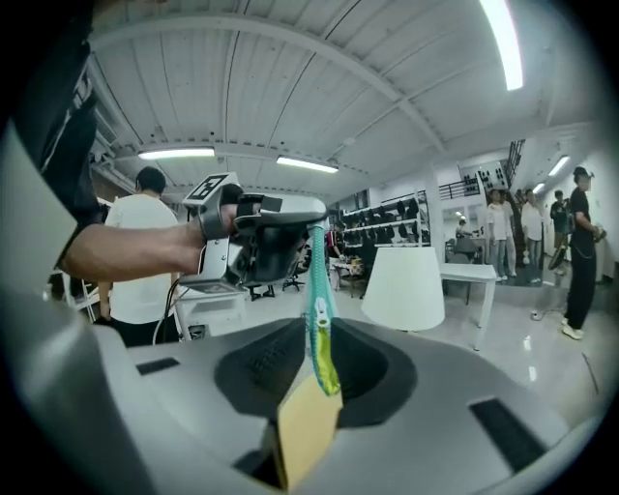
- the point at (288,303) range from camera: 110.5 inches
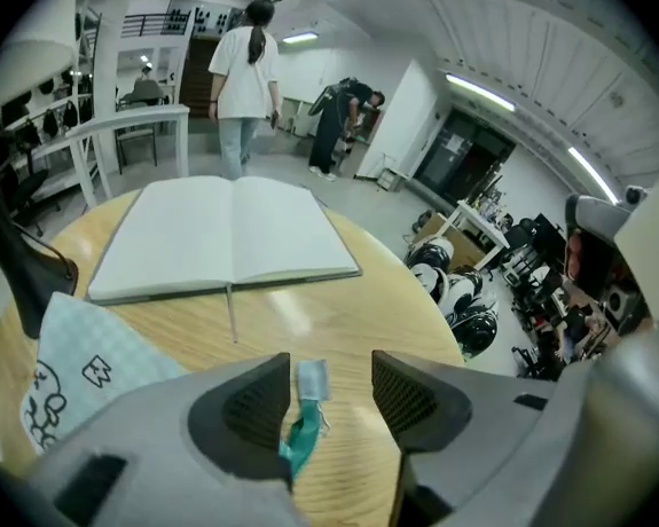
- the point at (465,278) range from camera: 44.8 inches
